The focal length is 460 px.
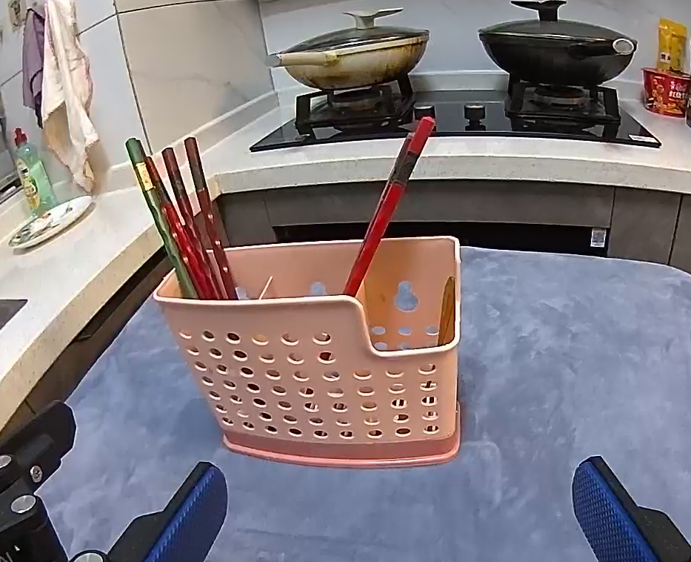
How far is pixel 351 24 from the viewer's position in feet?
3.674

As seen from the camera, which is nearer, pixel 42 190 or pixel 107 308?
pixel 107 308

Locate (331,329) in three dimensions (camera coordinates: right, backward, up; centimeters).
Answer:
(-0.8, -24.7, -2.6)

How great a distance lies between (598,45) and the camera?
536 mm

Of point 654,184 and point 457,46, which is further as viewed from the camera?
point 457,46

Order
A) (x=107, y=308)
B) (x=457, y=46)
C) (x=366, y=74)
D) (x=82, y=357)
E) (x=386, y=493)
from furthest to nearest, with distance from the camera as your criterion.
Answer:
(x=457, y=46)
(x=366, y=74)
(x=107, y=308)
(x=82, y=357)
(x=386, y=493)

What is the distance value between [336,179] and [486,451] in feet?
1.770

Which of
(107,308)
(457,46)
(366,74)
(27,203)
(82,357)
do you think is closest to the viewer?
(82,357)

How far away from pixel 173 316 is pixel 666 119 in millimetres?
1047

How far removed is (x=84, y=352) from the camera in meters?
0.524

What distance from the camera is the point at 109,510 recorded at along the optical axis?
0.996ft

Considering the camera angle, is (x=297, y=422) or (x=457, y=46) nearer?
(x=297, y=422)

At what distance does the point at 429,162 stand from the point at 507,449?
48.9 centimetres

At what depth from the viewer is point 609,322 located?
1.275 feet

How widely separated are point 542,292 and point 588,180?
287 millimetres

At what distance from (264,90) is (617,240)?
100.5 cm

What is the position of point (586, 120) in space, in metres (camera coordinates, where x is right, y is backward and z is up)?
(0.443, -0.750, 0.321)

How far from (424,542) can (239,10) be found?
1.246m

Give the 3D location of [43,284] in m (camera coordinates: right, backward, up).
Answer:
(-0.444, -0.568, 0.011)

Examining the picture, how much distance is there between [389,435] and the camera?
0.294 metres

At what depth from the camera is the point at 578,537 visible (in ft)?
0.750

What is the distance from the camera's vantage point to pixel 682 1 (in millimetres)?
787

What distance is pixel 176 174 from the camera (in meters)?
0.304
